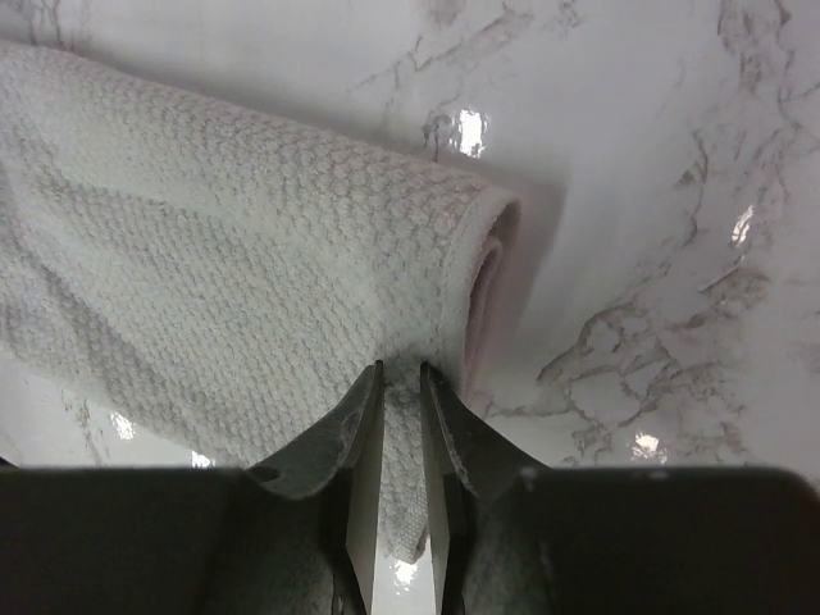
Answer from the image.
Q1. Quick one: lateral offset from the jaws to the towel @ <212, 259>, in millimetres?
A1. Something like 71 mm to the left.

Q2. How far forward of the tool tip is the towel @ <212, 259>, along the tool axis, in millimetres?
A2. Approximately 55 mm.

